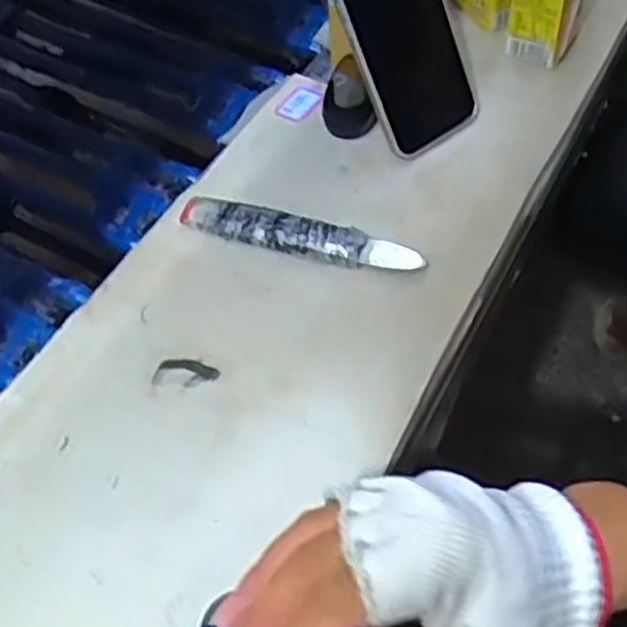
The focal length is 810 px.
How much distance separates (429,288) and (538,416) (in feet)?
2.681

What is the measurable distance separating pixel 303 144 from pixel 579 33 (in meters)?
0.256

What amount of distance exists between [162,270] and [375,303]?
0.464 ft

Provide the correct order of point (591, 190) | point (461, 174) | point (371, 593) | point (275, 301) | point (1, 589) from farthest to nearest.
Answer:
point (591, 190) > point (461, 174) > point (275, 301) > point (1, 589) > point (371, 593)

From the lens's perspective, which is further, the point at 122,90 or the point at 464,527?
the point at 122,90

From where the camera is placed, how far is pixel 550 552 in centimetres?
33.3

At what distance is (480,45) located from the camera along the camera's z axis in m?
0.645

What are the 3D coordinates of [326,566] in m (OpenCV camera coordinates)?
(0.005, 0.099, 0.323)

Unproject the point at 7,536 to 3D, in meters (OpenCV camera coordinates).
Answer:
(-0.159, 0.116, 0.442)

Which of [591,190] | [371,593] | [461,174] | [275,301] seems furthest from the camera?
[591,190]

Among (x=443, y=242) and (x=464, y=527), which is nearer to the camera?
(x=464, y=527)

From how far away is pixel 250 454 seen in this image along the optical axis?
1.522 ft

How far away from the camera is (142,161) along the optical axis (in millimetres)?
678

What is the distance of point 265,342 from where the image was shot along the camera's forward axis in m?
0.502

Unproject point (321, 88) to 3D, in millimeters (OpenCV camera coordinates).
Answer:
(6, -178, 631)

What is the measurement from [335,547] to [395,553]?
0.090 feet

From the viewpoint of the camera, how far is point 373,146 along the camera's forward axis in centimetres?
57.4

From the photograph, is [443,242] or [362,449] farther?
[443,242]

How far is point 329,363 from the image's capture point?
1.621ft

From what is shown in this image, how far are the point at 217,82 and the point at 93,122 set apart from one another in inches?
4.93

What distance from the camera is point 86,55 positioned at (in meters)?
0.789

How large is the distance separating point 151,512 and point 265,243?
0.604ft

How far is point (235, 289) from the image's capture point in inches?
20.67
